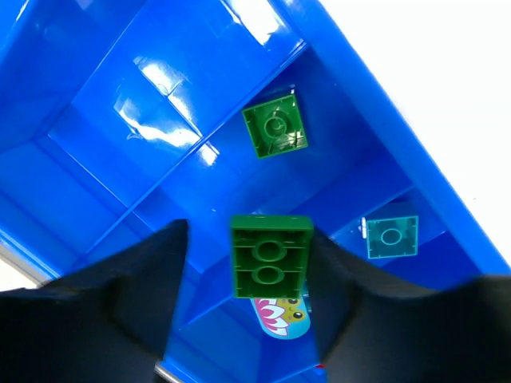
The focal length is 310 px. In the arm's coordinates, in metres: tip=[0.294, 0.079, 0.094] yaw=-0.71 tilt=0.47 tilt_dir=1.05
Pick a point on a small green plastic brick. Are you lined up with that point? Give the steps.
Small green plastic brick: at (270, 243)
Where the gripper would land: (242, 229)
Offset right in the picture ≈ 0.014 m
Offset up in the picture ≈ 0.002 m
Picture right, in the arm's axes = (cos(yaw), sin(yaw)) = (cos(-0.71), sin(-0.71)) = (0.758, -0.652)
Picture up, in the arm's axes = (-sin(yaw), cos(yaw)) = (0.652, 0.758)
Move = offset right * picture right + offset up * picture up = 0.014 * (0.758, -0.652) + 0.002 * (0.652, 0.758) = (0.012, -0.008) m
New position = tip + move = (0.294, 0.079) + (0.012, -0.008) = (0.306, 0.071) m
Length of the move = sqrt(0.012^2 + (-0.008)^2) = 0.014 m
Lined up (within 0.02 m)? 0.014 < 0.02, so yes
